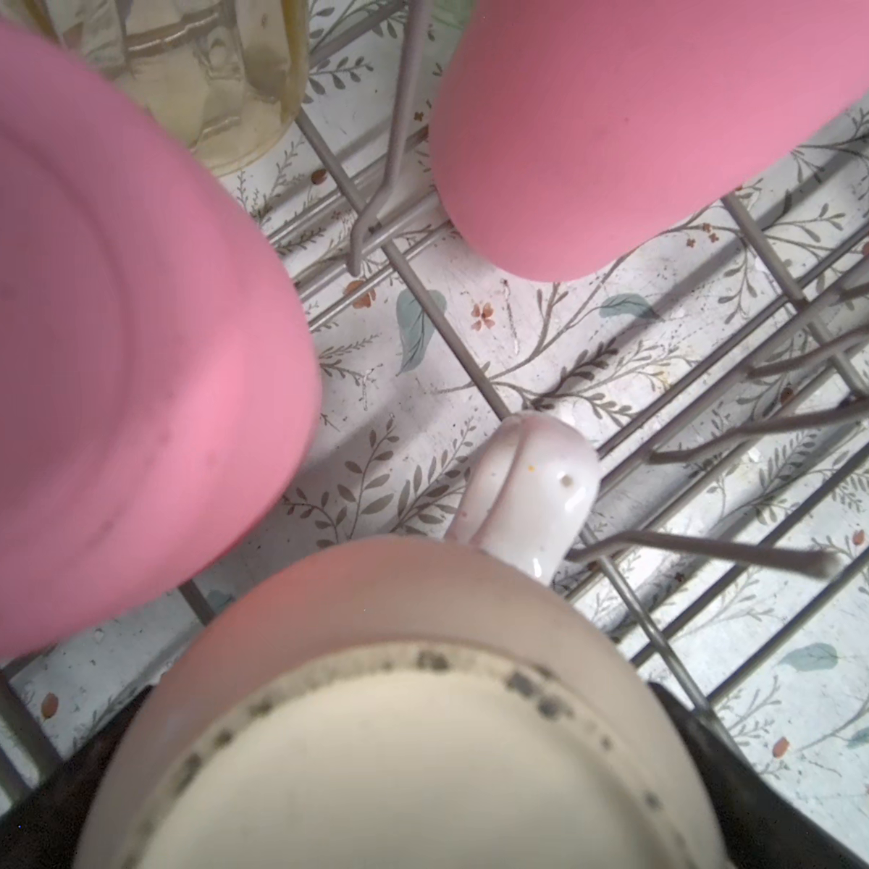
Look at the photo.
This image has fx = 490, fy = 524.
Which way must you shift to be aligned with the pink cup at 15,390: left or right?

Left.

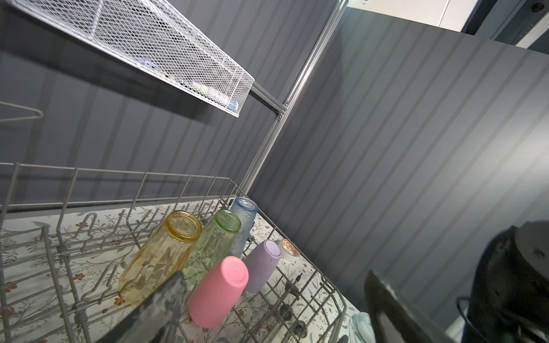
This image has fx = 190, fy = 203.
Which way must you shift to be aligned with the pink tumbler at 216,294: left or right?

Left.

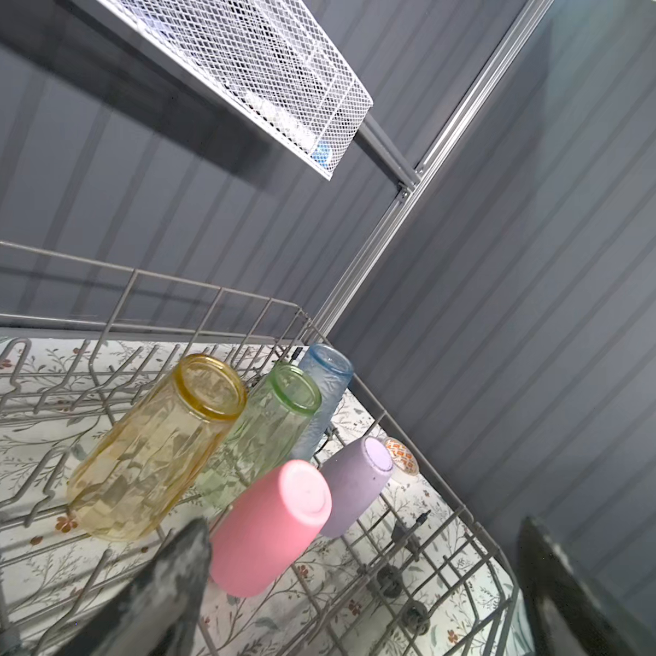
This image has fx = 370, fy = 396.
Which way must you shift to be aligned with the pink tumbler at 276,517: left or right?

Left.

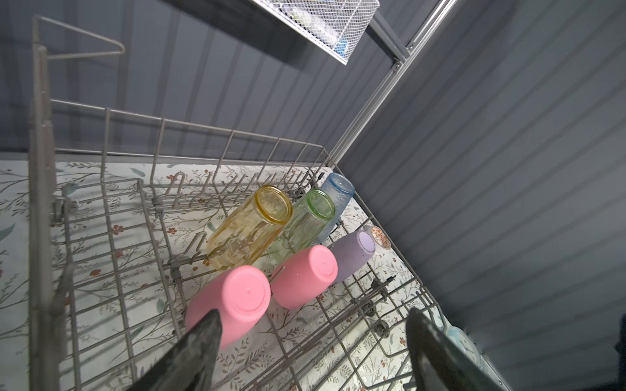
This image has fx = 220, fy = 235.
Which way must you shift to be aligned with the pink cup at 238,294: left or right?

Left.

